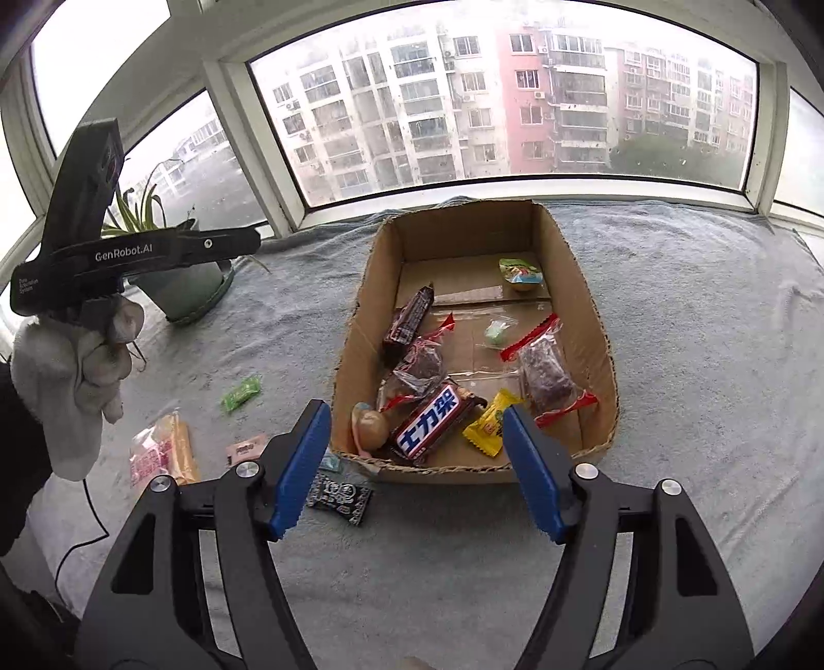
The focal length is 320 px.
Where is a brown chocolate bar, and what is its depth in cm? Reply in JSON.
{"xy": [435, 420], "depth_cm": 20.6}
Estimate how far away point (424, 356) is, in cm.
22.8
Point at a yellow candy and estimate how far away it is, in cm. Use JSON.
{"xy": [488, 422], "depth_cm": 20.4}
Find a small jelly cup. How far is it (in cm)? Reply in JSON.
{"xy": [519, 272], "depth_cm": 27.8}
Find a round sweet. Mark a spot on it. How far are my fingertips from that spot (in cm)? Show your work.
Where the fingertips would meet: at (416, 413), depth ≈ 12.9 cm
Round sweet: at (368, 427), depth ≈ 20.1 cm
Forward = object depth - fingertip depth = 20.1 - 12.9 = 7.2 cm
Right of the fingertips ≈ -3.0 cm
Down from the fingertips ≈ 3.0 cm
Distance = sqrt(forward^2 + right^2 + down^2) = sqrt(7.2^2 + (-3.0)^2 + 3.0^2) = 8.4 cm
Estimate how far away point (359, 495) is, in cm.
20.4
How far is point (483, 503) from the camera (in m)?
0.186
